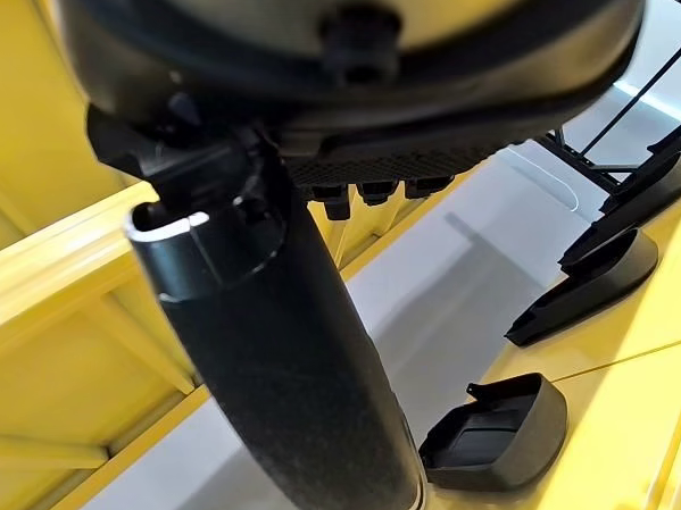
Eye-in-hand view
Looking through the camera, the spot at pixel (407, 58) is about 4.7 centimetres away.
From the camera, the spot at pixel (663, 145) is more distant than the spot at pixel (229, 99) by 76.2 centimetres.
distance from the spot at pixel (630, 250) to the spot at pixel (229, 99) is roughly 58.8 centimetres
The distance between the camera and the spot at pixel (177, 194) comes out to 5.2 centimetres.
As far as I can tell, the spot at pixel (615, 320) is 44.0 centimetres from the camera.
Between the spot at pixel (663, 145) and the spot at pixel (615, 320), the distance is 63.7 centimetres.
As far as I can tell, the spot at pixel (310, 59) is 4.6 centimetres from the camera.
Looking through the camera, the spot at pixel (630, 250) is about 47.3 centimetres away.
